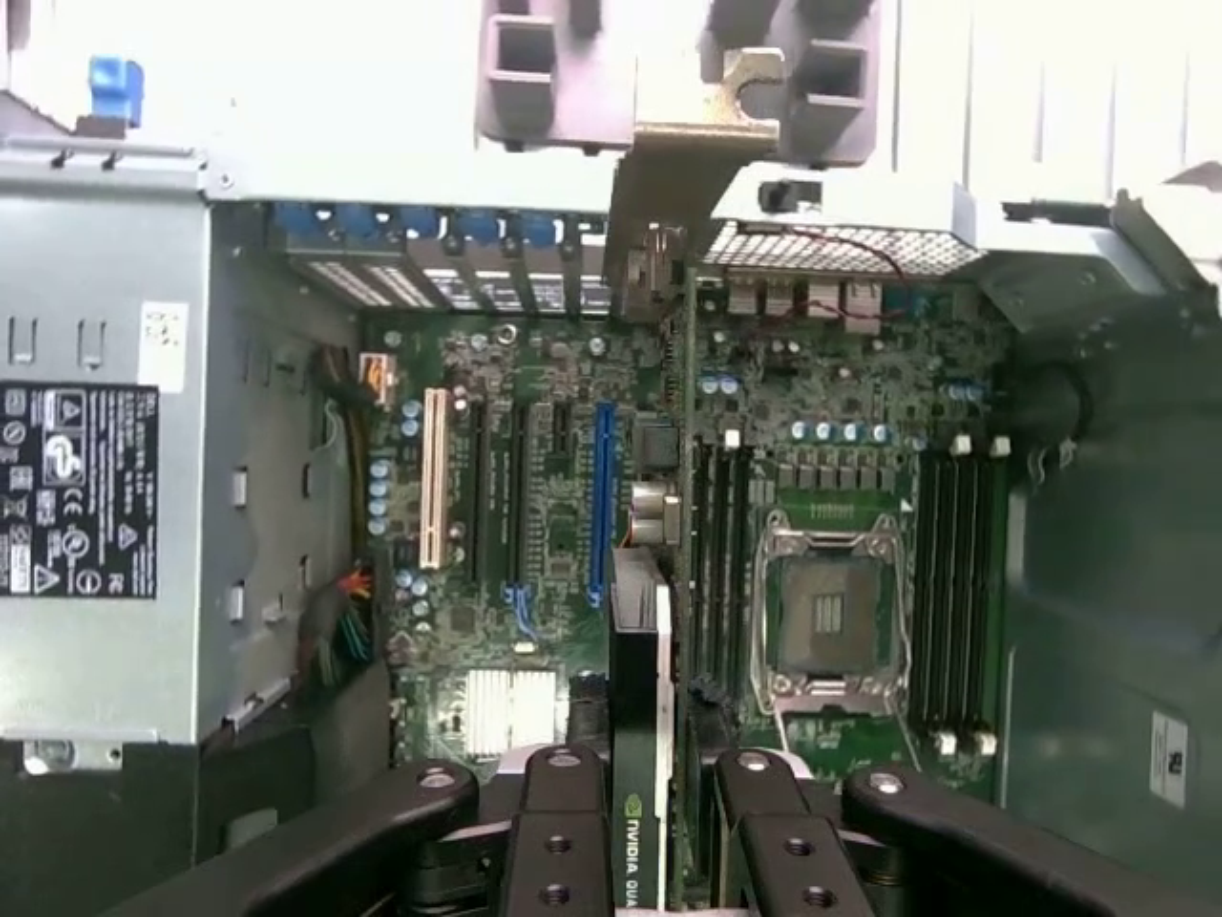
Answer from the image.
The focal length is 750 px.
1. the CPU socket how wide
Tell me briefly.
Close to 78 mm.
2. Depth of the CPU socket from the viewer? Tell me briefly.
Depth: 378 mm.
